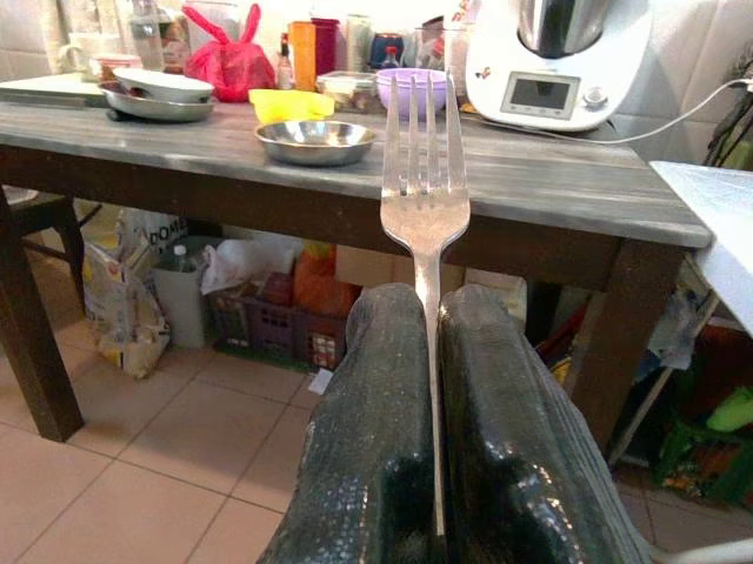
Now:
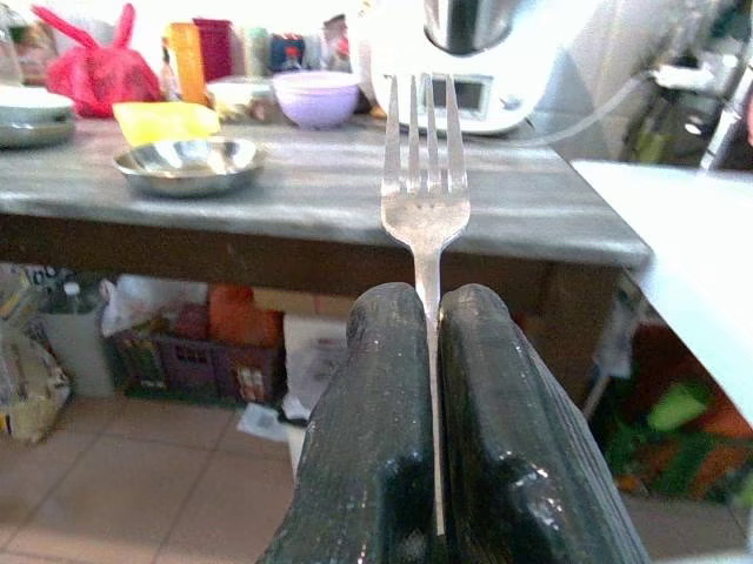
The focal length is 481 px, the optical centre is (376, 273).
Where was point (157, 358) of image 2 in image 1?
[244, 319]
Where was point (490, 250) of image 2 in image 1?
[563, 225]
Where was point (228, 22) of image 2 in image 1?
[336, 22]
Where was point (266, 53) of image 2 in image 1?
[367, 50]
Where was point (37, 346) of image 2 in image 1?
[150, 295]
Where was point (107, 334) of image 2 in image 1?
[205, 292]
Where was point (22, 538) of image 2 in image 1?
[132, 452]
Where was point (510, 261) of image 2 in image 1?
[580, 237]
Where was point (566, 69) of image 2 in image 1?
[654, 75]
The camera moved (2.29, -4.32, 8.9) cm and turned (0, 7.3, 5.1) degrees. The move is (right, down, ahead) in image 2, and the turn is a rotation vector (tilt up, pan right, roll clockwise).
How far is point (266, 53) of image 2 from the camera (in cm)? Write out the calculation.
Match in image 1: (367, 50)
Lens distortion: small
Corrected for the turn = (367, 50) rotated by (0, -7.3, -5.1) degrees = (285, 52)
Shift in x = 285 - 266 = 19 px
Pixels from centre = 285 - 376 = -91 px
Depth = (focal length * move right - pixels from centre * move ahead) / shift = (481 * 2.29 - (-91) * 8.9) / 19 = (1101.49 - (-809.9)) / 19 = 1911.39 / 19 = 100.6 cm
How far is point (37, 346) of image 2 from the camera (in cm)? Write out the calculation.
Match in image 1: (150, 295)
Lens distortion: small
Corrected for the turn = (150, 295) rotated by (0, -7.3, -5.1) degrees = (73, 321)
Shift in x = 73 - 37 = 36 px
Pixels from centre = 73 - 376 = -303 px
Depth = (focal length * move right - pixels from centre * move ahead) / shift = (481 * 2.29 - (-303) * 8.9) / 36 = (1101.49 - (-2696.7)) / 36 = 3798.19 / 36 = 105.5 cm
